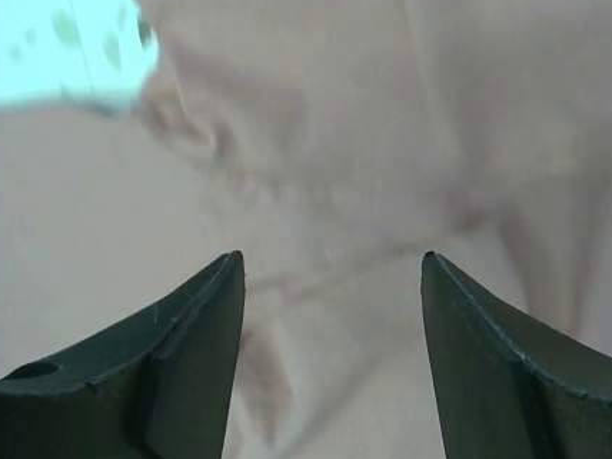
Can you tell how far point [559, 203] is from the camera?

approx. 7.9 in

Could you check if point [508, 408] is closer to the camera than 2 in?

no

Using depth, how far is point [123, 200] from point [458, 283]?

approx. 8.2 in

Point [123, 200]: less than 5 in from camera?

no

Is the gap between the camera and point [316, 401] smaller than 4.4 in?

no

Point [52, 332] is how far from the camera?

approx. 13.0 in

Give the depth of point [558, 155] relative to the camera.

approx. 7.7 in

